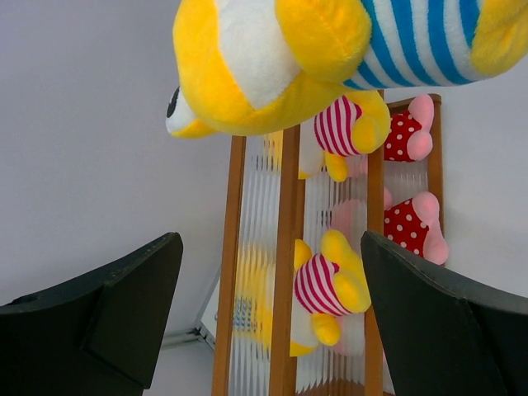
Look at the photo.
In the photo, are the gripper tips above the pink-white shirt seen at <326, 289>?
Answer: Yes.
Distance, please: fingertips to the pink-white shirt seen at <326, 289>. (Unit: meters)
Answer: The pink-white shirt seen at <326, 289> is 0.247 m away.
